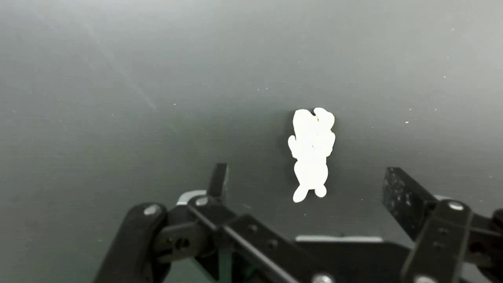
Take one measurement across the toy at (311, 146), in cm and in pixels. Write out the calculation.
Physical size ≈ 8.0 cm
Opposite edges: (311, 112), (312, 190)
Apparent size = √((312 - 311)² + (190 - 112)²) = 78 px
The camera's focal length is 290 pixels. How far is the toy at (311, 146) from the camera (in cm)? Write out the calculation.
Depth = focal length · physical size / apparent size = 290 · 8.0 / 78 = 29.7 cm
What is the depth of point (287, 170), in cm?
32.2
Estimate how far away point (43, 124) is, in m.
0.330
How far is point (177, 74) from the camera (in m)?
0.299
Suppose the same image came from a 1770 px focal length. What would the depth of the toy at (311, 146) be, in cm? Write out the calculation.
Depth = focal length · physical size / apparent size = 1770 · 8.0 / 78 = 181.5 cm
